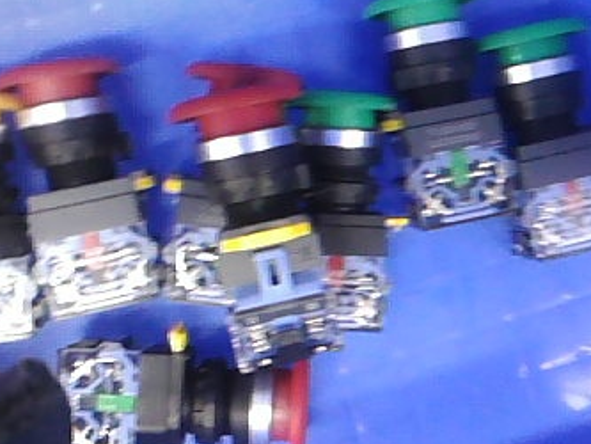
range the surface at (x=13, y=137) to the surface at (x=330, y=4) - 11.1 centimetres
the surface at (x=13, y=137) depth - 27.5 centimetres
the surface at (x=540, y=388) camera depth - 32.1 centimetres
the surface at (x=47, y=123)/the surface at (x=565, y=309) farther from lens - the surface at (x=565, y=309)
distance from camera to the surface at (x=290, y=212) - 24.8 centimetres
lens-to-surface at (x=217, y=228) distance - 26.8 centimetres
